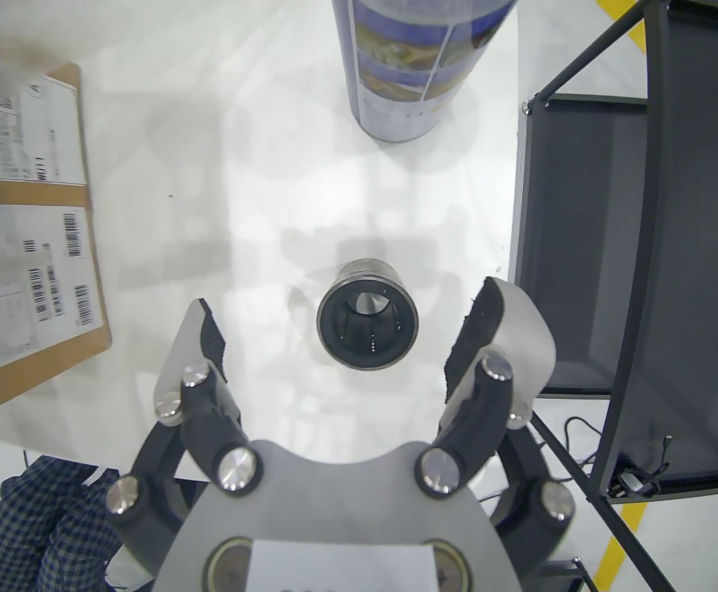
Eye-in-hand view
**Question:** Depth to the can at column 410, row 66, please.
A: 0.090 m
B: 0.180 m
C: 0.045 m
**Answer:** A: 0.090 m

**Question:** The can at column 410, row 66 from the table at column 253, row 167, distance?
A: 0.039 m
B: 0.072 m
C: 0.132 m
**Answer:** C: 0.132 m

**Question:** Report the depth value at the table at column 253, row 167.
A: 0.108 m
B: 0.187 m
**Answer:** B: 0.187 m

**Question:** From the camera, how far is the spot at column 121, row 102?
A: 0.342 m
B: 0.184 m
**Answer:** B: 0.184 m

